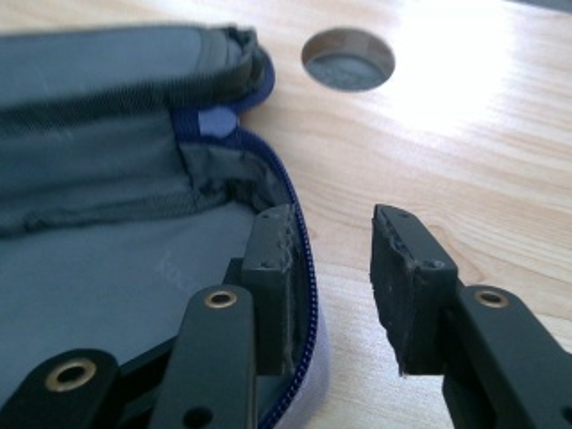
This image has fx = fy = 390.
From this vantage point, how far off is pixel [68, 231], in cm? No need to be exact. Number only.
=> 16
From this vantage point, how far off is pixel [124, 188], in cm? No need to be exact. Number only.
=> 15
From this vantage point, how far off is pixel [9, 29], in cm? No need to be exact. Number only.
=> 22
From this vantage point, how far off is pixel [172, 186], in cm? No need to be exact. Number only.
=> 16
